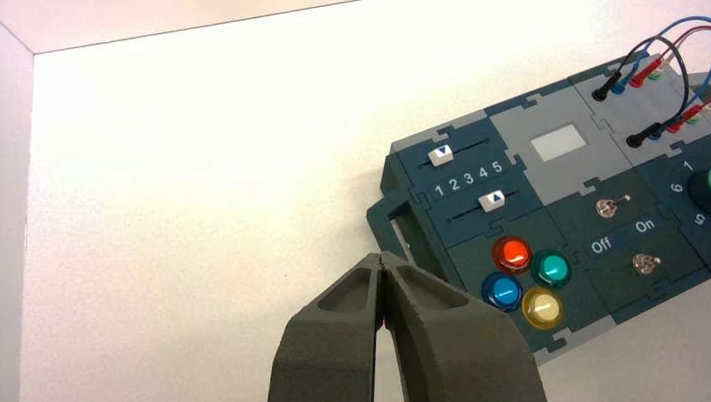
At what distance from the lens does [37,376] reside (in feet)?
1.108

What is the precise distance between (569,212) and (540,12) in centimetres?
31.5

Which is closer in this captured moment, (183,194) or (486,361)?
(486,361)

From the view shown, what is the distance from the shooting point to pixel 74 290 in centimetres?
36.3

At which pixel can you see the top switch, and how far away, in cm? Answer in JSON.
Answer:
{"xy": [605, 207], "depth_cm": 32.6}

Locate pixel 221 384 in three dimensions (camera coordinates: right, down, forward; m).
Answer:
(-0.123, 0.169, 0.339)

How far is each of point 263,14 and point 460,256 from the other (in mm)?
391

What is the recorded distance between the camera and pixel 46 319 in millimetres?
354

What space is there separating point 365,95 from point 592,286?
30.4cm

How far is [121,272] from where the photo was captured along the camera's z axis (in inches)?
14.59

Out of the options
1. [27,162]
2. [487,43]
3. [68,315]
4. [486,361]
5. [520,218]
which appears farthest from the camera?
[487,43]

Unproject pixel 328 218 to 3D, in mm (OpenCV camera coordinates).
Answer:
(-29, 18, 396)

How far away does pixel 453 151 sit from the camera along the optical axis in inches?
13.43

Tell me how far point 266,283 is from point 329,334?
310 mm

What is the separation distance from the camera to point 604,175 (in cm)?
33.8

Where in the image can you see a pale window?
(559, 143)

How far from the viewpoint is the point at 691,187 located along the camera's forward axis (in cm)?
33.2

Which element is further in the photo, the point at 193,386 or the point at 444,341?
the point at 193,386

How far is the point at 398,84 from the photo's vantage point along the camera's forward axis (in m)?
0.452
